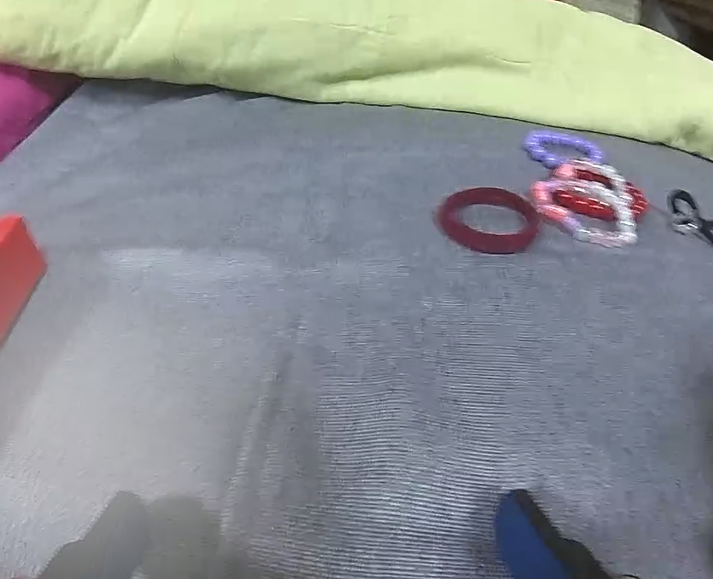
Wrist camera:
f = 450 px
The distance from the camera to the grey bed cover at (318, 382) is fourteen centimetres.
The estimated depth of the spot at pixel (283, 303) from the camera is seventeen centimetres.
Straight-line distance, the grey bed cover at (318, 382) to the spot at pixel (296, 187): thirteen centimetres.
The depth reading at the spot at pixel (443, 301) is seventeen centimetres.
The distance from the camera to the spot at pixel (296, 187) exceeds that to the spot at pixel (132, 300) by seven centimetres.
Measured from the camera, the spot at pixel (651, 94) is thirty-three centimetres away.
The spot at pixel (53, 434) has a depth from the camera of twelve centimetres.
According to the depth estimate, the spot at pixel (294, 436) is twelve centimetres from the camera.
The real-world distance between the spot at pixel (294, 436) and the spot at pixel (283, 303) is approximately six centimetres.
